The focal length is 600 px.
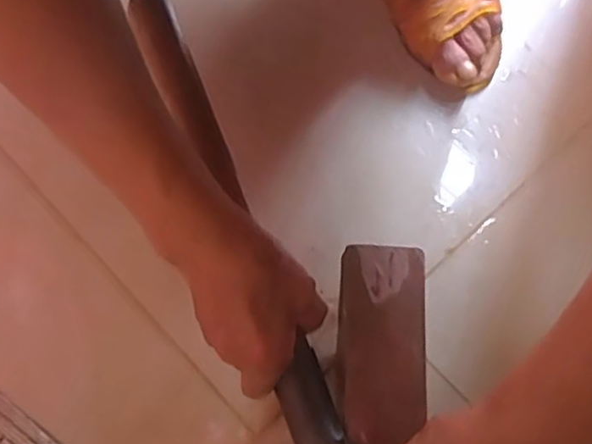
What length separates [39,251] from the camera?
1.513 ft

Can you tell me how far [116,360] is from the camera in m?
0.437

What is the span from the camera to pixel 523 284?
0.440m

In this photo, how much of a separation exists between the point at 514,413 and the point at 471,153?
0.247m

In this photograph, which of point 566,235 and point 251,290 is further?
point 566,235

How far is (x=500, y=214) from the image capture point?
46.3cm

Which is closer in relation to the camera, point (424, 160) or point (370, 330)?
point (370, 330)

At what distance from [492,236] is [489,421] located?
0.196m

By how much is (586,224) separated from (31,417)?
42.8cm

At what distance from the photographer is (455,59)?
0.486 meters

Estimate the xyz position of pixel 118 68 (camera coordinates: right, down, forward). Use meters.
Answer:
(-0.082, -0.069, 0.286)

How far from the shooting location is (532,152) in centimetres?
47.8

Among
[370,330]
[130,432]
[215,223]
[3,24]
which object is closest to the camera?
[3,24]

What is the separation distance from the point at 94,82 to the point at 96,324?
227 millimetres

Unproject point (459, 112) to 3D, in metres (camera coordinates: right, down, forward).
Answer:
(0.130, -0.085, 0.492)

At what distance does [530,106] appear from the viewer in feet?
1.611

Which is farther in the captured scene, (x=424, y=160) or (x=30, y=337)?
(x=424, y=160)

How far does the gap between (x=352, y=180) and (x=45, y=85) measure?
265 mm

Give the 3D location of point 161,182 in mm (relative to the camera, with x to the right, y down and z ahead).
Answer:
(-67, -19, 303)

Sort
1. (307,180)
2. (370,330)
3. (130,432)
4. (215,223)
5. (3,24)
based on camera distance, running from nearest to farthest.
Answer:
(3,24) → (215,223) → (370,330) → (130,432) → (307,180)

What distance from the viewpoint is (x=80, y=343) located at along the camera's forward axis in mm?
440

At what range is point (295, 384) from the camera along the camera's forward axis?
1.167 ft

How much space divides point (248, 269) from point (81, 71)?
0.126 meters
